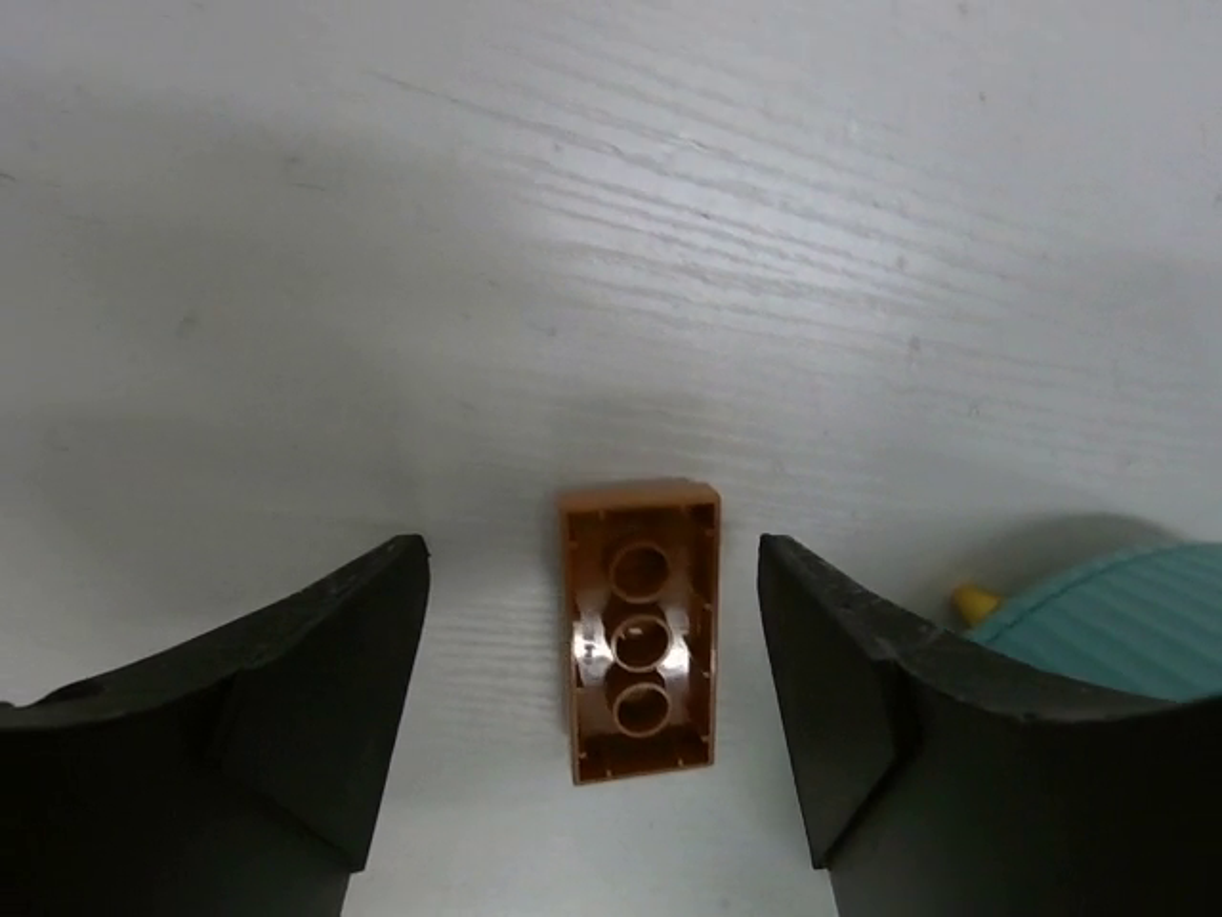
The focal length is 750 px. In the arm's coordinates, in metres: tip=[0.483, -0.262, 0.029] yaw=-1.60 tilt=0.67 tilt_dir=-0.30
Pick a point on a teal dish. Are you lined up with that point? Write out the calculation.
Teal dish: at (1127, 612)
Going straight down, the gripper lands at: (585, 548)
Gap right in the image ~ 0.098 m
Gap up in the image ~ -0.009 m
Image right, in the arm's axes = (cos(yaw), sin(yaw)) = (cos(-1.60), sin(-1.60)) = (-0.029, -1.000)
Image up, in the arm's axes = (-sin(yaw), cos(yaw)) = (1.000, -0.029)
Move = gap right * image right + gap up * image up = 0.098 * (-0.029, -1.000) + (-0.009) * (1.000, -0.029) = (-0.012, -0.098) m
Target = tip + move = (0.483, -0.262) + (-0.012, -0.098) = (0.471, -0.360) m
Distance to move = sqrt((-0.012)**2 + (-0.098)**2) = 0.099 m
Lined up (within 0.02 m)? 0.099 >= 0.02, so no
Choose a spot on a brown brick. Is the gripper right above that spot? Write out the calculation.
Brown brick: at (640, 631)
Going straight down, the gripper lands at: (585, 548)
Gap right in the image ~ 0.012 m
Gap up in the image ~ -0.020 m
Image right, in the arm's axes = (cos(yaw), sin(yaw)) = (cos(-1.60), sin(-1.60)) = (-0.029, -1.000)
Image up, in the arm's axes = (-sin(yaw), cos(yaw)) = (1.000, -0.029)
Move = gap right * image right + gap up * image up = 0.012 * (-0.029, -1.000) + (-0.020) * (1.000, -0.029) = (-0.020, -0.011) m
Target = tip + move = (0.483, -0.262) + (-0.020, -0.011) = (0.463, -0.273) m
Distance to move = sqrt((-0.020)**2 + (-0.011)**2) = 0.023 m
Lined up (within 0.02 m)? 0.023 >= 0.02, so no
